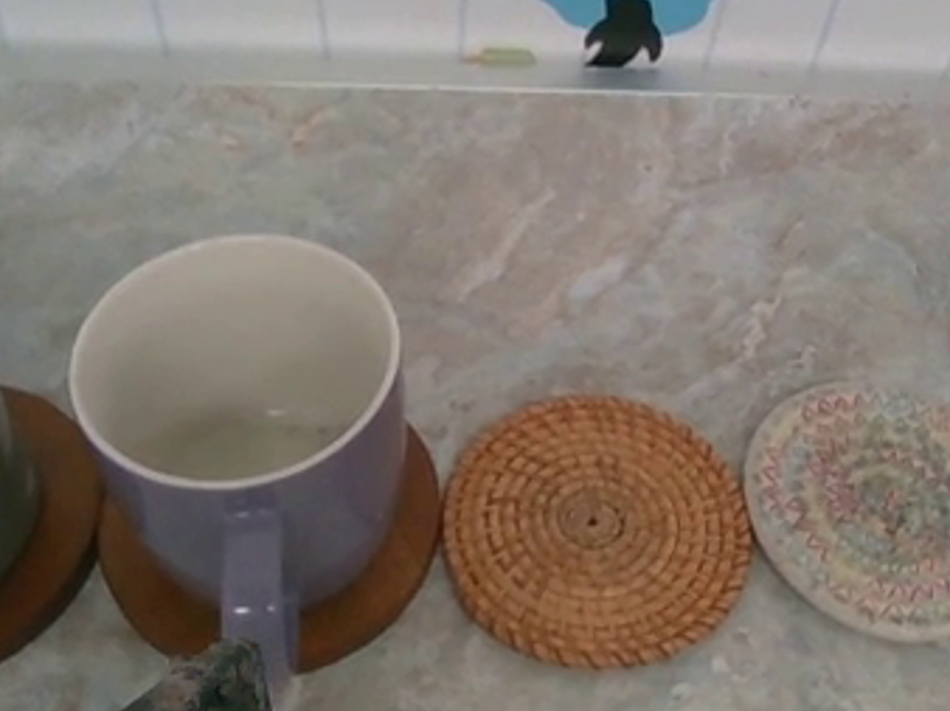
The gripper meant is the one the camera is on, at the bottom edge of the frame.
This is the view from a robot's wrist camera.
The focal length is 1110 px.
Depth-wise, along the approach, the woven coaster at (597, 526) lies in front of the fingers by 23.5 centimeters.
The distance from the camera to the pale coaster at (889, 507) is 40.0 centimeters.
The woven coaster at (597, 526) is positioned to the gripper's left.
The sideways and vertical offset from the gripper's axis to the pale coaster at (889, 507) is 9.0 centimeters right and 17.4 centimeters down.
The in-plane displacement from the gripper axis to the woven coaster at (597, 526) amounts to 1.5 centimeters left and 16.9 centimeters down.
